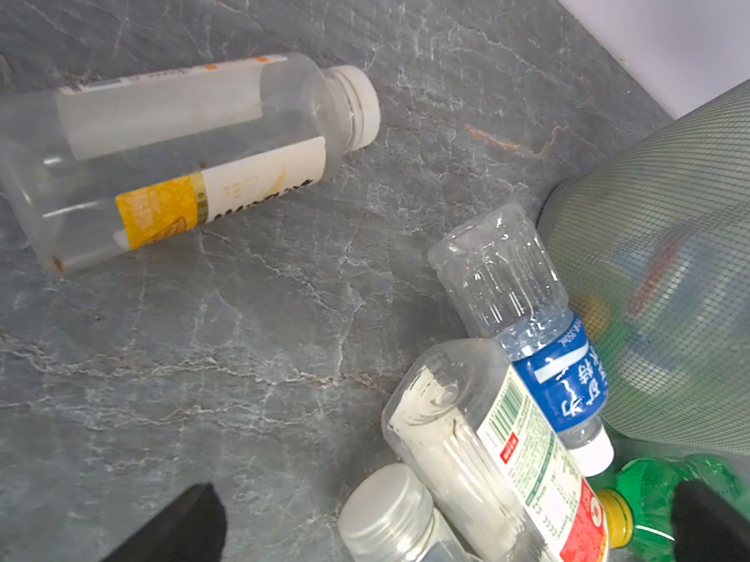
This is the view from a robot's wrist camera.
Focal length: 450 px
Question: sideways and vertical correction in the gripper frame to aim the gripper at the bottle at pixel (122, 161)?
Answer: Move 10.7 cm left and 4.5 cm up.

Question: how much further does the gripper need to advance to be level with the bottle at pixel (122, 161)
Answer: Estimated 9.0 cm.

